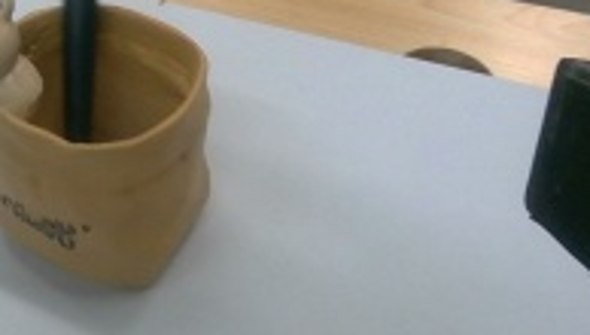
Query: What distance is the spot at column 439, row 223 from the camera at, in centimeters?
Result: 27.2 cm
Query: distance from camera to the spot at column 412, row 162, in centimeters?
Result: 29.2 cm
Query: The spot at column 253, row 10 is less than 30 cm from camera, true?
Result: no
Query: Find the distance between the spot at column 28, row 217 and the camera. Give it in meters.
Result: 0.214 m
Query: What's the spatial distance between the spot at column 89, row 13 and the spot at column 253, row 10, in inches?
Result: 7.5 in
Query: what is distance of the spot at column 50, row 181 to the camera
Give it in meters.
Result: 0.194 m
